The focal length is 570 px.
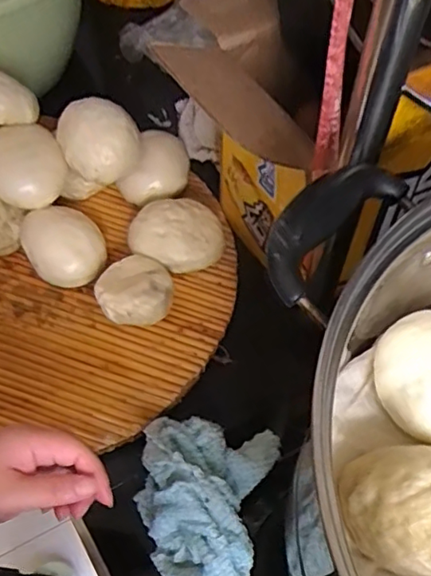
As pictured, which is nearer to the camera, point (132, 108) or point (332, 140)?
point (332, 140)

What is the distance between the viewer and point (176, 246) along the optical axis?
0.631 metres

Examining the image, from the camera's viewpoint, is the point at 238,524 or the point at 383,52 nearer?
the point at 383,52

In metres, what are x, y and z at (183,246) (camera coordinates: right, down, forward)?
(-0.033, -0.037, 0.632)

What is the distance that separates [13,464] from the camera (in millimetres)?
346

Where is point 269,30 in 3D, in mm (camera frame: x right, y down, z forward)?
(52, -231, 602)

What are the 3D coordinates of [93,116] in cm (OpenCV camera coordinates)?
(-12.4, -16.5, 63.8)

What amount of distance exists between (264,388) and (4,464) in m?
0.311

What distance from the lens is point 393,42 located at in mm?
371

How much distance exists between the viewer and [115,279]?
60.4 centimetres

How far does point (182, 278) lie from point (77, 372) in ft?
0.512

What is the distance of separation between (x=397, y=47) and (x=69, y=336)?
1.306ft

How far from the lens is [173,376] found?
57.5cm

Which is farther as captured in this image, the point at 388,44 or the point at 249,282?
the point at 249,282

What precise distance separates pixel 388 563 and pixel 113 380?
1.134ft

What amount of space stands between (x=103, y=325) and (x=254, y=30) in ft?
1.026

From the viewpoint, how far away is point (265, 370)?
60.1cm

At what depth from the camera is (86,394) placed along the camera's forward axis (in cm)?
56.4

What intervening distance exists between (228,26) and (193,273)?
0.232 m

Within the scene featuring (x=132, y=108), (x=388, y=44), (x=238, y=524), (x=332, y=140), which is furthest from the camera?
(x=132, y=108)

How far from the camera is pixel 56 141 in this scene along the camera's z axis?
662 mm

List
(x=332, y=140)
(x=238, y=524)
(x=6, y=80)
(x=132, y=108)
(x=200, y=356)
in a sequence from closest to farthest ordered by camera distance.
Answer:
(x=332, y=140) → (x=238, y=524) → (x=200, y=356) → (x=6, y=80) → (x=132, y=108)

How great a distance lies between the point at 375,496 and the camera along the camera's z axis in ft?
1.023
